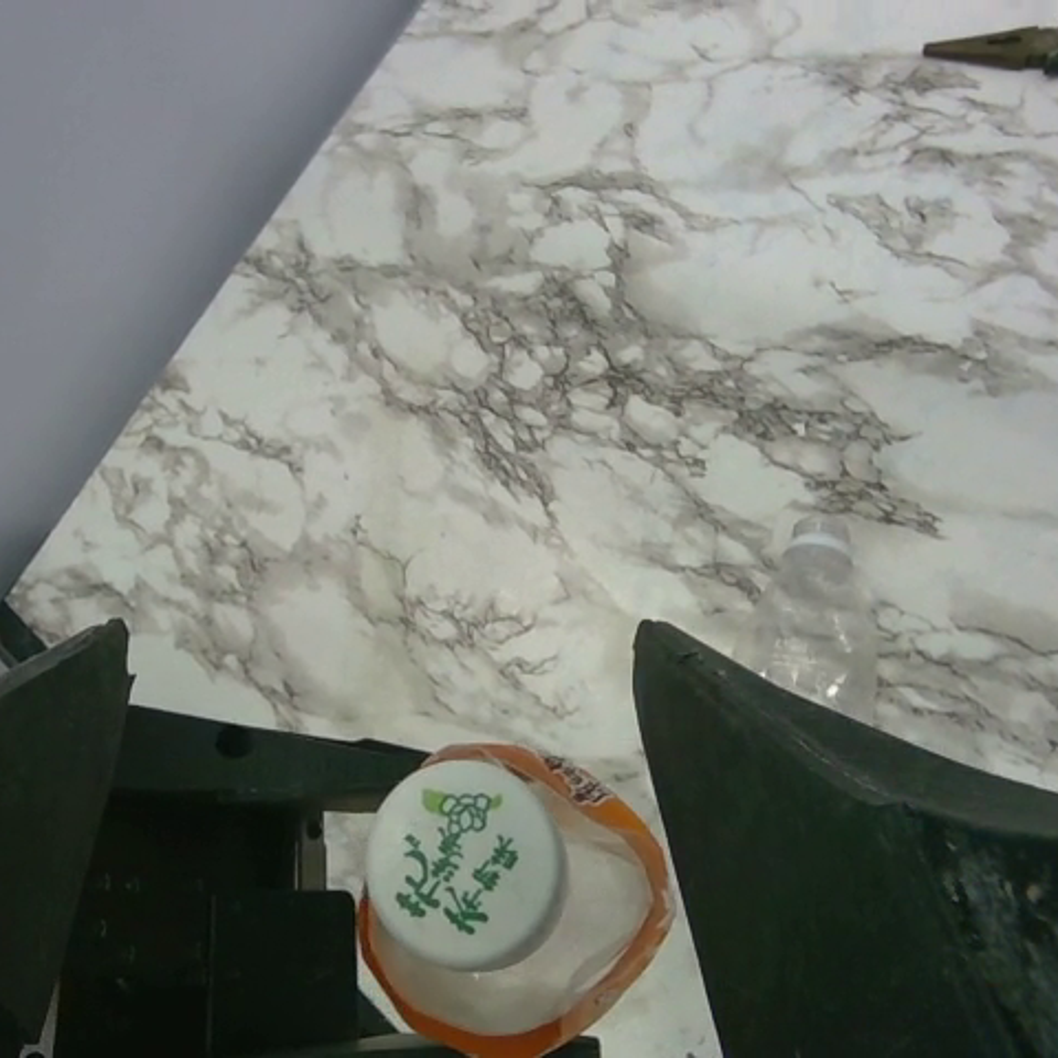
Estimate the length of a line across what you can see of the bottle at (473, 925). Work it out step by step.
True size ≈ 6.4 cm
Edge pixels: (395, 1004), (610, 789)
Size in the image = √((610 - 395)² + (1004 - 789)²) = 304 px
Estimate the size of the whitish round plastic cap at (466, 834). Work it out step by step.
True size ≈ 2.9 cm
Edge pixels: (466, 761), (466, 970)
Size in the image = 970 - 761 = 209 px
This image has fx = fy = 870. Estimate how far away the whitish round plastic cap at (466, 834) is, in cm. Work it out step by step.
Distance = focal length · true size / size in the image = 870 · 2.9 / 209 = 12.1 cm
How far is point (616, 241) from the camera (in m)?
0.57
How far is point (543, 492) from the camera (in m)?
0.54
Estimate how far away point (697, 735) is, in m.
0.12
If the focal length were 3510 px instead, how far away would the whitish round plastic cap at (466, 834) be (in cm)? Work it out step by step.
Distance = focal length · true size / size in the image = 3510 · 2.9 / 209 = 48.7 cm
